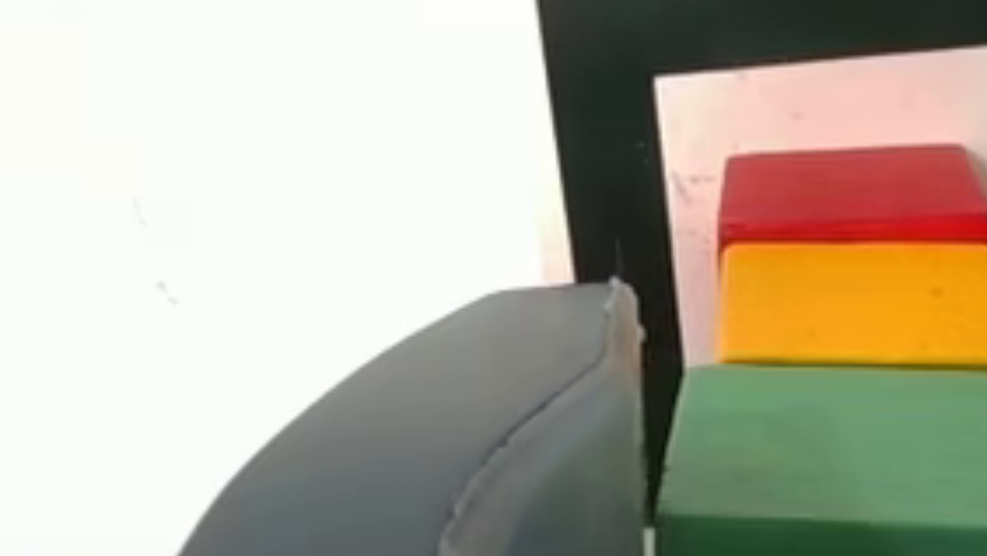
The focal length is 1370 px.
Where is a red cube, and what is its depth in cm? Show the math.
Pixel: (890, 194)
Opposite edges: (722, 198), (981, 195)
Size in pixels = √((981 − 722)² + (198 − 195)²) = 259 px
Real size ≈ 3.9 cm
Distance = focal length × real size / size in pixels = 1370 × 3.9 / 259 = 20.6 cm
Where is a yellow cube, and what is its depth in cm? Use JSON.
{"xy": [803, 305], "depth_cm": 17.7}
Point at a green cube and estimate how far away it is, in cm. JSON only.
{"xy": [866, 522], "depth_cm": 12.5}
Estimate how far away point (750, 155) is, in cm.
23.4
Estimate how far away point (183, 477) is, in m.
0.273
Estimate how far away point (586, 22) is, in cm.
22.6
